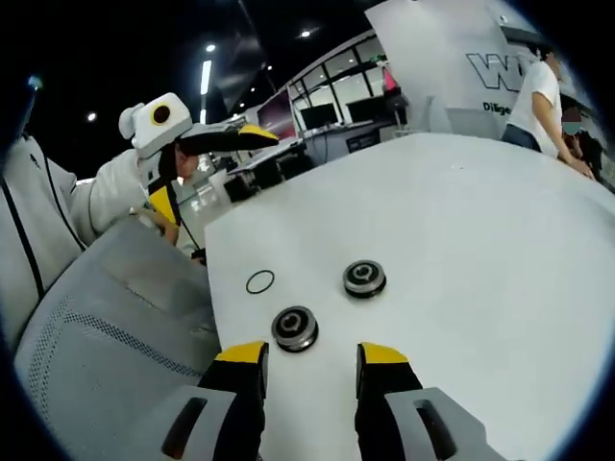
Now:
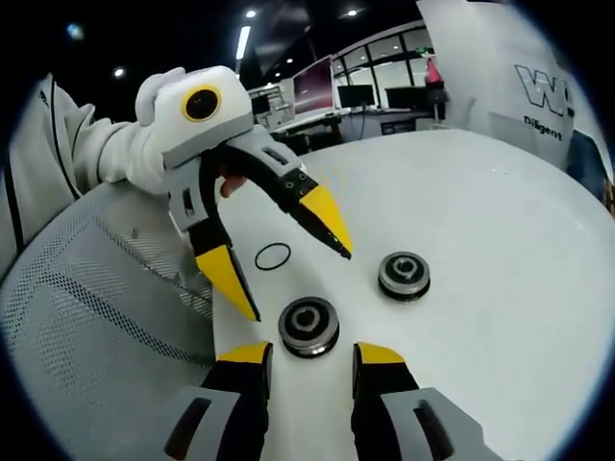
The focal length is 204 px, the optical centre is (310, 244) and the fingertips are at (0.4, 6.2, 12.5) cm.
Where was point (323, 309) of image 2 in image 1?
[303, 313]
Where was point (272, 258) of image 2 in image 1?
[260, 283]
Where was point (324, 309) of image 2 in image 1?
[303, 313]
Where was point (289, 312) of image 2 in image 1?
[278, 320]
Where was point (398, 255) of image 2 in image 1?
[357, 264]
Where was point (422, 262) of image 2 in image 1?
[376, 266]
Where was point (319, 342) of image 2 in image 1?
[303, 337]
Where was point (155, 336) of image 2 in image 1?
[170, 359]
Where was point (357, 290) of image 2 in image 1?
[329, 296]
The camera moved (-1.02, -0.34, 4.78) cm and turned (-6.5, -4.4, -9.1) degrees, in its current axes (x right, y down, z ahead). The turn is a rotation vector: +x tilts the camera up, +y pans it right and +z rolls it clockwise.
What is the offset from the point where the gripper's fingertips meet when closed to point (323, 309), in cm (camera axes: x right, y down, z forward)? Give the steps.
In image 1: (303, 313)
Lens distortion: small
Corrected for the turn = (303, 313) rotated by (6.5, 4.4, 9.1) degrees = (310, 287)
Parallax in y = 287 - 309 = -22 px
Pixels from centre = 287 - 244 = 43 px
Depth = (focal length * move down - pixels from centre * move ahead) / parallax = (204 * (-0.34) - 43 * 4.78) / (-22) = (-69.36 - 205.54) / (-22) = -274.9 / (-22) = 12.5 cm
Right of the camera ~ 0.8 cm
Down from the camera ~ 4.2 cm
From the fingertips = (right, down, depth) - fingertips = (0.8, 4.2, 12.5) - (0.4, 6.2, 12.5) = (0.4, -2.0, 0.0) cm
Would the fingertips close on that exact spot? no
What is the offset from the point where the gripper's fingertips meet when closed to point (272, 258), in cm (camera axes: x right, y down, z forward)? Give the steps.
In image 1: (260, 283)
Lens distortion: small
Corrected for the turn = (260, 283) rotated by (6.5, 4.4, 9.1) degrees = (273, 252)
Parallax in y = 252 - 258 = -6 px, too small to triangulate
Depth by eye ~ 22.1 cm
Right of the camera = (x - centre x) * depth / focal length = (272 - 310) * 22.1 / 204 = -4.1 cm
Down from the camera = (y - centre y) * depth / focal length = (258 - 244) * 22.1 / 204 = 1.5 cm
From the fingertips = (right, down, depth) - fingertips = (-4.1, 1.5, 22.1) - (0.4, 6.2, 12.5) = (-4.5, -4.7, 9.6) cm
Would the fingertips close on that exact spot? no
